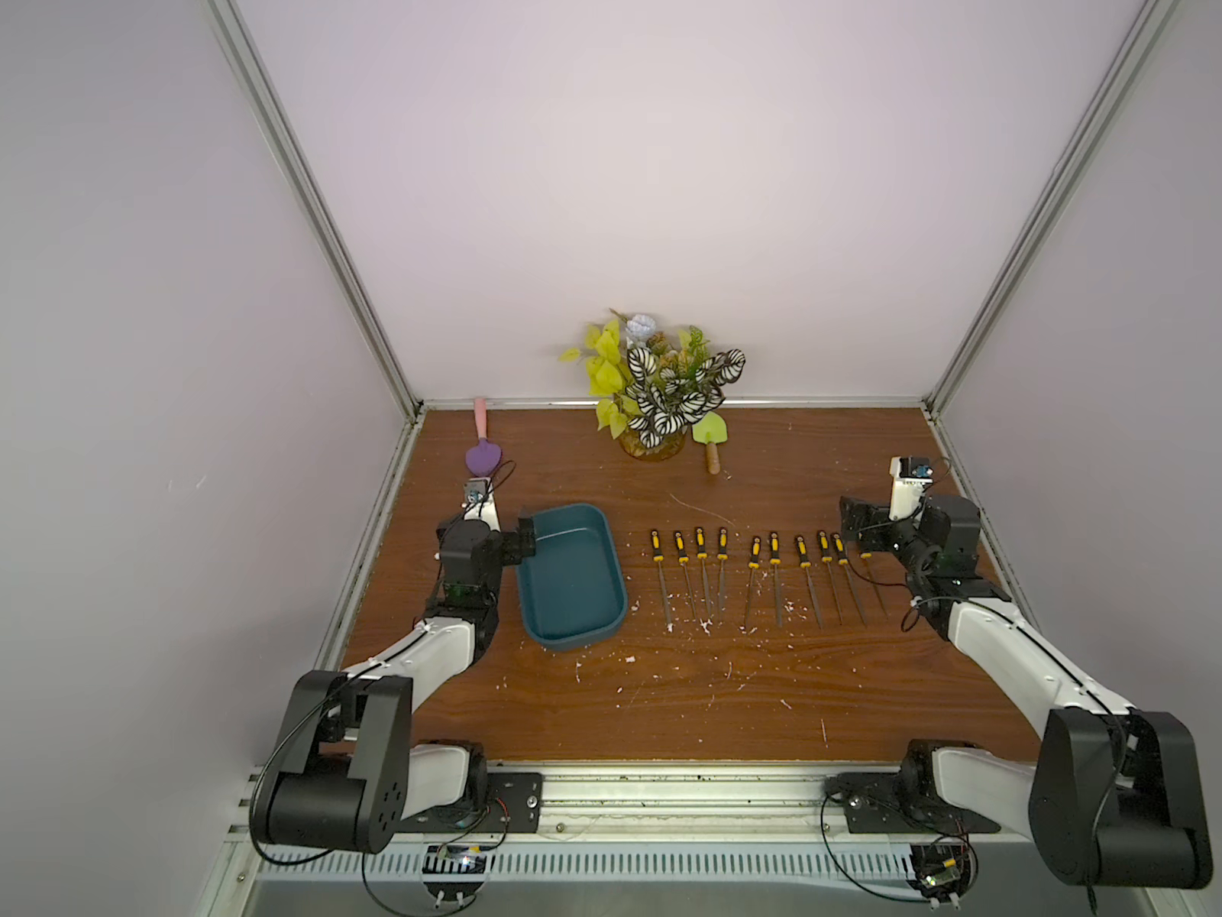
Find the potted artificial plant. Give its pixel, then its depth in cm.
(648, 387), 90.1 cm
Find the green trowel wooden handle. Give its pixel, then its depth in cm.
(712, 431), 119.3 cm
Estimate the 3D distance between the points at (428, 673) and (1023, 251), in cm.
111.7
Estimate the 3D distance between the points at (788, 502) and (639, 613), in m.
0.37
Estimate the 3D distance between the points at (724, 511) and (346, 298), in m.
0.81
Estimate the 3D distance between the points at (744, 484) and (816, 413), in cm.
25.5
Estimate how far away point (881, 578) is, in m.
0.97
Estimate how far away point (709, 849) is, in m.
0.72
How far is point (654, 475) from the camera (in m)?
1.12
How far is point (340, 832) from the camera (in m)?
0.41
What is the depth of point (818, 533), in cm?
101.3
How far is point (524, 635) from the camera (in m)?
0.84
